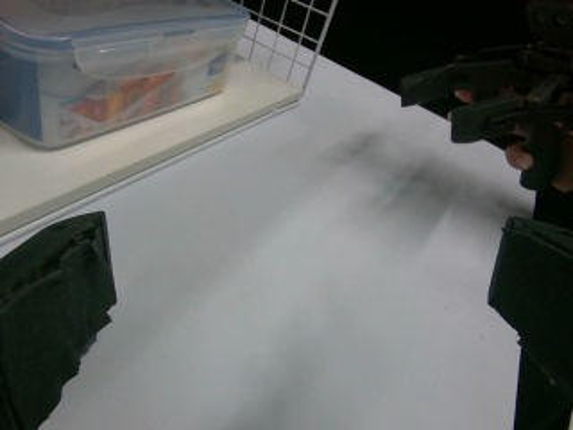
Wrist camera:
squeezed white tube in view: No.
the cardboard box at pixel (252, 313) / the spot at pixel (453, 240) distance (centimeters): Cardboard box not visible.
